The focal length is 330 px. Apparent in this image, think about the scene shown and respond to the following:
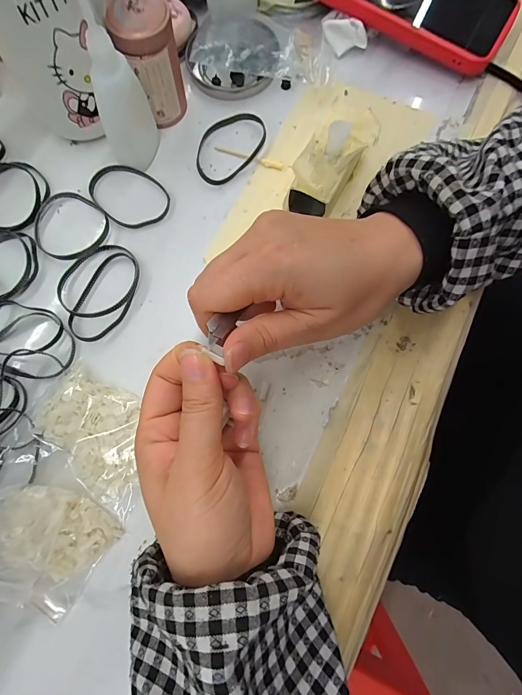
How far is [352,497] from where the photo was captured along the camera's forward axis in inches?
8.15

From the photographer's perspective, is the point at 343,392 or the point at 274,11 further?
the point at 274,11

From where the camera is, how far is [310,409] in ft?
0.76

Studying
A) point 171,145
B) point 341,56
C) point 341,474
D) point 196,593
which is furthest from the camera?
point 341,56

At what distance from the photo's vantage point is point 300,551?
0.503 ft

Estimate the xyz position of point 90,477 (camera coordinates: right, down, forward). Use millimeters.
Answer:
(-115, 88, 207)

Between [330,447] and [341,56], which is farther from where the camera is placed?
[341,56]

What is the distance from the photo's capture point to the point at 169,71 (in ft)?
0.87

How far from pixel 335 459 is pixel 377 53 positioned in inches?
13.79

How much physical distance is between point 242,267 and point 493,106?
0.968 feet

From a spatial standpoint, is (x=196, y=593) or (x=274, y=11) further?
(x=274, y=11)

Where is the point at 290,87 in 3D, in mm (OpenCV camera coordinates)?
(24, -219, 308)

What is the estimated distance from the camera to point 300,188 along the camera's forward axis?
0.794 ft

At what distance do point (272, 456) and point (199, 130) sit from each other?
27.7 cm

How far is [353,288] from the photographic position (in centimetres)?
16.9

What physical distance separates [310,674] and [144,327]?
22.8 centimetres

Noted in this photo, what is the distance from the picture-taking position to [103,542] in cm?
19.0

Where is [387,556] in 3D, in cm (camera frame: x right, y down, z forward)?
(8.0, 13.4, 20.2)

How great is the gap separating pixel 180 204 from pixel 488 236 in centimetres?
21.1

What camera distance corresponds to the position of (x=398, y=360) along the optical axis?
243 millimetres

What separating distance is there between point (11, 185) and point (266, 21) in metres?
0.26

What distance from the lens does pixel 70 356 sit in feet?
0.77

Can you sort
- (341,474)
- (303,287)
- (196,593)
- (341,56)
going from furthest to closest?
(341,56), (341,474), (303,287), (196,593)
